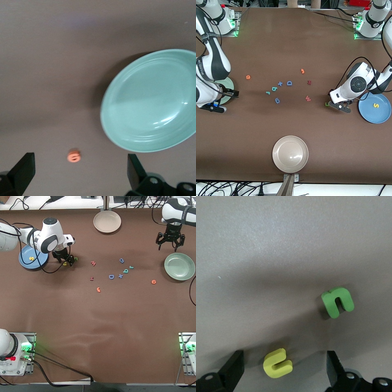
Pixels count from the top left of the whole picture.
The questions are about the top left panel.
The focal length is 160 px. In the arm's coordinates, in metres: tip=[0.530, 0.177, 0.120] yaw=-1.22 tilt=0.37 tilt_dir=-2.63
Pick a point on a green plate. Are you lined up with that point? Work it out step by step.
Green plate: at (158, 98)
Going straight down, the gripper lands at: (81, 100)
Offset right in the picture ≈ 0.136 m
Offset up in the picture ≈ -0.002 m
Picture right, in the arm's axes = (cos(yaw), sin(yaw)) = (cos(-1.22), sin(-1.22)) = (0.344, -0.939)
Picture up, in the arm's axes = (-sin(yaw), cos(yaw)) = (0.939, 0.344)
Move = offset right × picture right + offset up × picture up = 0.136 × (0.344, -0.939) + (-0.002) × (0.939, 0.344) = (0.045, -0.128) m
New position = tip + move = (0.530, 0.177) + (0.045, -0.128) = (0.575, 0.049) m
Length of the move = √(0.045² + (-0.128)²) = 0.136 m
Lined up (within 0.02 m)? 0.136 ≥ 0.02, so no
